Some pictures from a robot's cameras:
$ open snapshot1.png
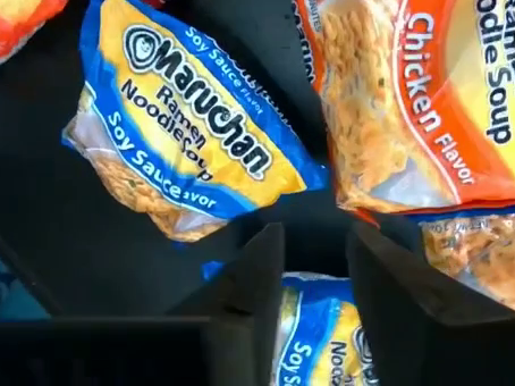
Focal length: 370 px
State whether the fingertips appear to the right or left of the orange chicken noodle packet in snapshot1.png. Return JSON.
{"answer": "left"}
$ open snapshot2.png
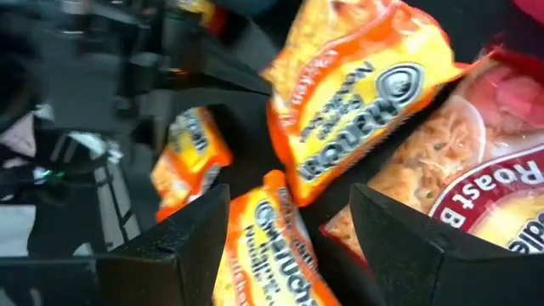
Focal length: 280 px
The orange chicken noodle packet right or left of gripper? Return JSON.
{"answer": "right"}
